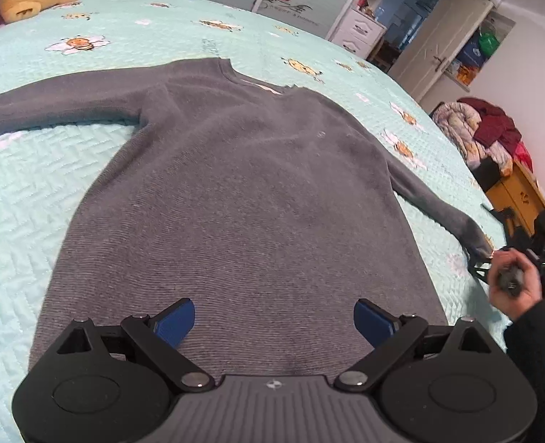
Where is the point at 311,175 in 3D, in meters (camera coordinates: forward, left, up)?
(0.324, -0.048, 0.057)

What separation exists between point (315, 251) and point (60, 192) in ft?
0.827

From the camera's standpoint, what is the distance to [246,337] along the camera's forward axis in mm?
181

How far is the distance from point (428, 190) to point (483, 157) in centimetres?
123.4

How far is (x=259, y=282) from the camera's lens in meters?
0.214

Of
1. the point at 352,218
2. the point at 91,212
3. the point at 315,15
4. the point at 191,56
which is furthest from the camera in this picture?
the point at 315,15

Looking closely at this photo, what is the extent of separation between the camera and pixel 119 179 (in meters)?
0.217

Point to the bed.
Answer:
(33, 193)

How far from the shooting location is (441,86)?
2.107 meters

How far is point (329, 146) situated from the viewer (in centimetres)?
38.6

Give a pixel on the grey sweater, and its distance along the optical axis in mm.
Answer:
[242, 208], 252 mm

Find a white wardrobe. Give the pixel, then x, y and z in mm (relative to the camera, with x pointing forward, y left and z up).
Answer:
(357, 31), at (1856, -743, 1708)

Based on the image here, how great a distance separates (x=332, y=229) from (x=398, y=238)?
115mm

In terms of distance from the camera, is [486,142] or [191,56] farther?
[486,142]

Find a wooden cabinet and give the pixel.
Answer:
[515,193]

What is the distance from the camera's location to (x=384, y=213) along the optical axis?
35.1cm

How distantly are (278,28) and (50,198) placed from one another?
118.1 centimetres

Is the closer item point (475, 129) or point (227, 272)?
point (227, 272)

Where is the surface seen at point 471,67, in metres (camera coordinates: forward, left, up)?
(1.799, -2.002, 1.611)

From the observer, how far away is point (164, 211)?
215mm

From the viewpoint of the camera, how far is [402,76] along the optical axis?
254.6cm
